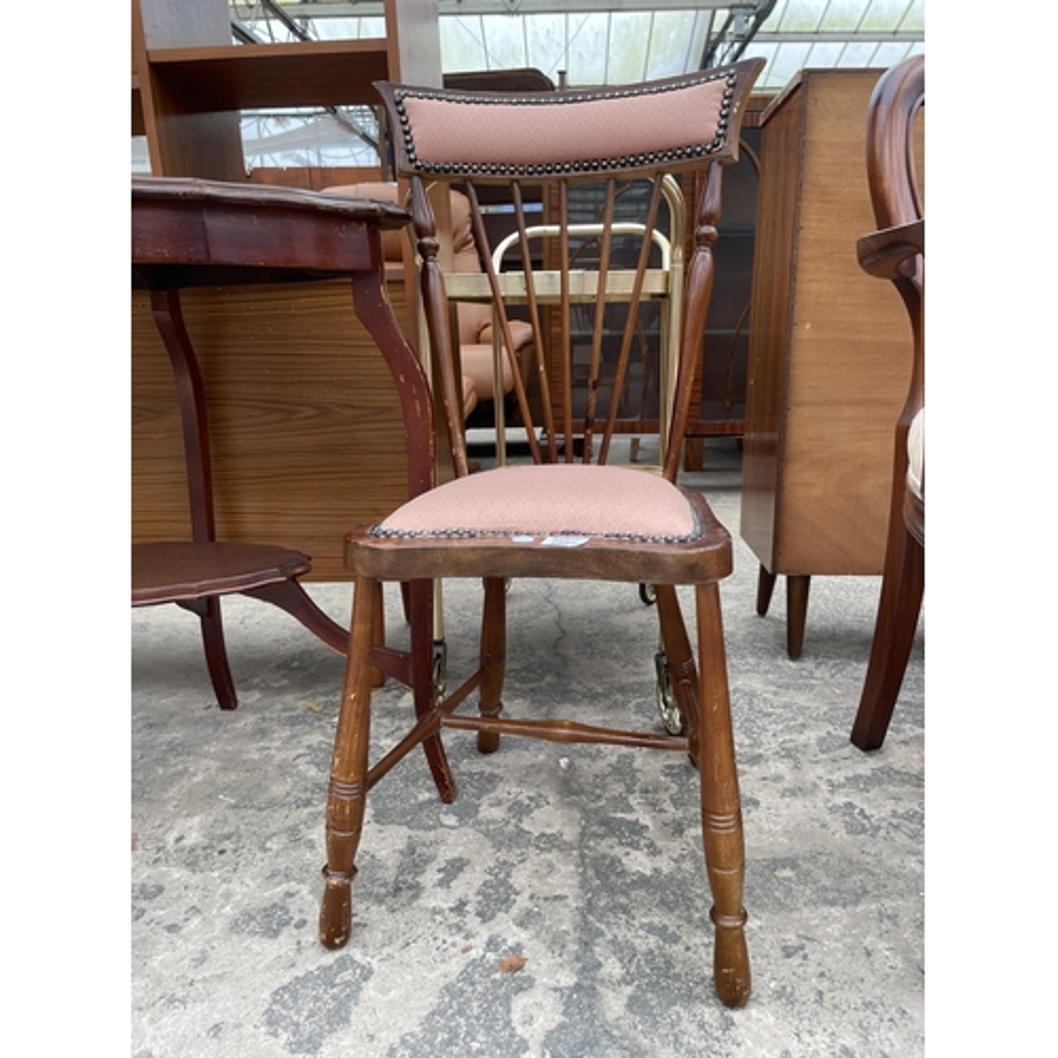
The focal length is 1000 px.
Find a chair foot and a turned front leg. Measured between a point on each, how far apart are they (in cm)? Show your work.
Chair foot: at (731, 961), depth ≈ 95.0 cm
Turned front leg: at (722, 805), depth ≈ 95.4 cm
Offset in the image plane ≈ 14.8 cm
Depth offset = 95.4 − 95.0 = 0.4 cm
Straight-line distance = √(offset in the image plane² + depth offset²) = √(14.8² + 0.4²) = 14.8 cm
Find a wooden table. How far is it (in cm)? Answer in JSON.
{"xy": [238, 263], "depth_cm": 115.4}
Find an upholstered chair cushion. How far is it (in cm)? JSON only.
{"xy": [549, 506], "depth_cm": 100.3}
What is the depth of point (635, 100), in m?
1.232
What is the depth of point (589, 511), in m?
0.990
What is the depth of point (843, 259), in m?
1.590
